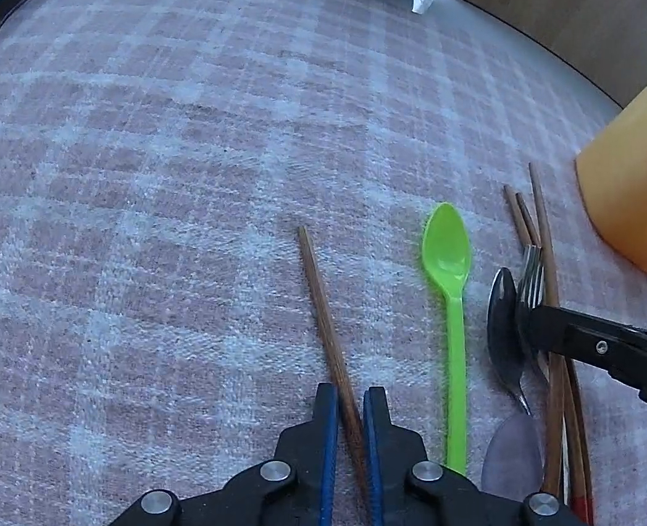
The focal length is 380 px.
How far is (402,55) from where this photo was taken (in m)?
0.220

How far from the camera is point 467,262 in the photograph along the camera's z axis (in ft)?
0.502

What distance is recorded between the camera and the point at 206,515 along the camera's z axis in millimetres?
59

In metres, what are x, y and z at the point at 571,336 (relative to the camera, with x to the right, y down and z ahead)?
(0.096, 0.026, 0.123)

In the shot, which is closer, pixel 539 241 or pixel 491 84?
pixel 539 241

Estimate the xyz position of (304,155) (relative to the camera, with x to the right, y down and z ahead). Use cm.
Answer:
(-0.8, -4.5, 15.6)

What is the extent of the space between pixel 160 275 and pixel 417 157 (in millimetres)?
128

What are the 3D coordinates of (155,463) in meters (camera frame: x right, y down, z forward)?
(-0.050, 0.056, 0.091)

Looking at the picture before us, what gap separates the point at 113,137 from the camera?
5.24 inches

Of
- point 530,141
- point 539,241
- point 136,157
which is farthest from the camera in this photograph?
point 530,141

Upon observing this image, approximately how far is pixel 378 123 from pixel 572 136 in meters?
0.203

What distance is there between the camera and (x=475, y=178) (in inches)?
7.26

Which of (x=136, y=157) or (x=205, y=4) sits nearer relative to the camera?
(x=136, y=157)

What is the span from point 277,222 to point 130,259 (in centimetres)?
5.4

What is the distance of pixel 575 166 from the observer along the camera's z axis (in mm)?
236

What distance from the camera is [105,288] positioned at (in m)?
0.109

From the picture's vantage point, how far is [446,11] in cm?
29.4

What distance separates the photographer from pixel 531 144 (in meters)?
0.224

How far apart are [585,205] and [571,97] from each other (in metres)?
0.180

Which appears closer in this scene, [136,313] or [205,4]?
[136,313]

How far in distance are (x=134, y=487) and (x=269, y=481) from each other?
5.2 cm

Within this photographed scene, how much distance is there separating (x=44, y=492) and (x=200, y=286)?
85 millimetres

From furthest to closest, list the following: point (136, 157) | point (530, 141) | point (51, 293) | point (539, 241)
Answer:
point (530, 141) → point (539, 241) → point (136, 157) → point (51, 293)
